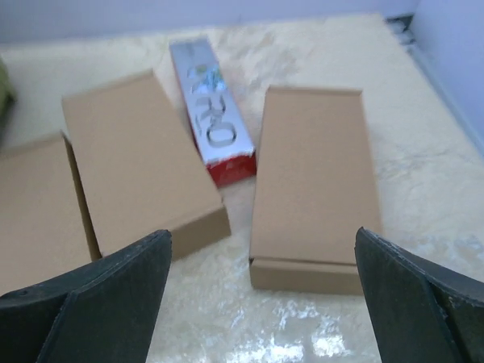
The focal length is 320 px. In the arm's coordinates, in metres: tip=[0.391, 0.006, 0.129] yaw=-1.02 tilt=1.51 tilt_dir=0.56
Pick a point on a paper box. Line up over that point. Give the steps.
Paper box: at (221, 136)
Where the gripper would land: (268, 309)
Gap right in the picture: about -0.040 m
Gap up in the picture: about 0.135 m
Picture right, in the arm's axes = (cos(yaw), sin(yaw)) = (cos(-1.02), sin(-1.02)) = (0.523, -0.852)
Picture up, in the arm's axes = (-sin(yaw), cos(yaw)) = (0.852, 0.523)
Move = gap right * picture right + gap up * picture up = -0.040 * (0.523, -0.852) + 0.135 * (0.852, 0.523) = (0.094, 0.105) m
New position = tip + move = (0.391, 0.006) + (0.094, 0.105) = (0.485, 0.111) m
Length of the move = sqrt(0.094^2 + 0.105^2) = 0.141 m
Lined up before moving (within 0.02 m)? 0.141 >= 0.02, so no
